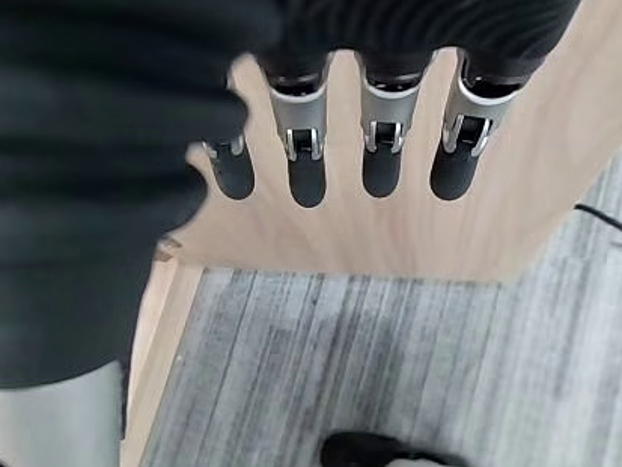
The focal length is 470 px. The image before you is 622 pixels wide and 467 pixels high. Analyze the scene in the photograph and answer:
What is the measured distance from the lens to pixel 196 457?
59.4 cm

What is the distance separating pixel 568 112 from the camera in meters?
0.260

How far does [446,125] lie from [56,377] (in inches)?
5.06

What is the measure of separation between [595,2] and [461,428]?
1.603 feet

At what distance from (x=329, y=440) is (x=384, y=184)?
472 mm

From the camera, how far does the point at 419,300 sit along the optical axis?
616mm

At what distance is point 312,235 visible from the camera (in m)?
0.501

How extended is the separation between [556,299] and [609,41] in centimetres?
44.9

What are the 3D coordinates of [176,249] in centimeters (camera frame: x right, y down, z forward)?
(-16.8, 1.9, 58.8)

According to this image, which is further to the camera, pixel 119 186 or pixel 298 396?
pixel 298 396

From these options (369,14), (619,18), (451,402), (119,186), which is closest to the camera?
(119,186)

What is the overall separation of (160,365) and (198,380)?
55 mm

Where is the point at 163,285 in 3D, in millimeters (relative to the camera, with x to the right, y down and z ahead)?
(-190, 66, 597)

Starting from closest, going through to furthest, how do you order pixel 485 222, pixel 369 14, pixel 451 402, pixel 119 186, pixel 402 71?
pixel 119 186 → pixel 369 14 → pixel 402 71 → pixel 485 222 → pixel 451 402

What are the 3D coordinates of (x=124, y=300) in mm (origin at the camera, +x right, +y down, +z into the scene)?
(-26, 9, 64)

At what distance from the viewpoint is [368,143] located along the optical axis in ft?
0.577

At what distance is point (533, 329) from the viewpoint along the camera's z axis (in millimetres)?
584

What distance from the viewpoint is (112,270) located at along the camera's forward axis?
0.059m

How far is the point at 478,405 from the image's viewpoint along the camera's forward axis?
562 millimetres

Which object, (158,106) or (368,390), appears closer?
(158,106)

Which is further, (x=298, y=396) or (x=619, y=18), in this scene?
(x=298, y=396)

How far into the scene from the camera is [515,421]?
550mm

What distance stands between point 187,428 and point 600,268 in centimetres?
56.0
